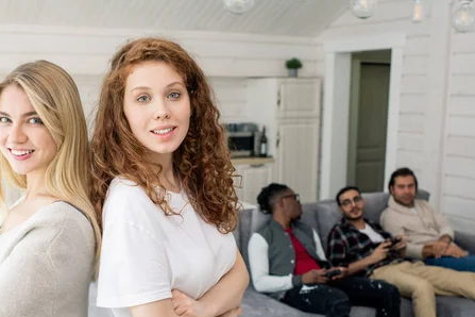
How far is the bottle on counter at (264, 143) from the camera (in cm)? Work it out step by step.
Edges: (264, 125), (263, 156)
True size ≈ 34.1 cm
Size in pixels = √((264 − 263)² + (156 − 125)²) = 31 px
Focal length ≈ 650 px
Distance = focal length × true size ÷ size in pixels = 650 × 34.1 ÷ 31 = 715.0 cm
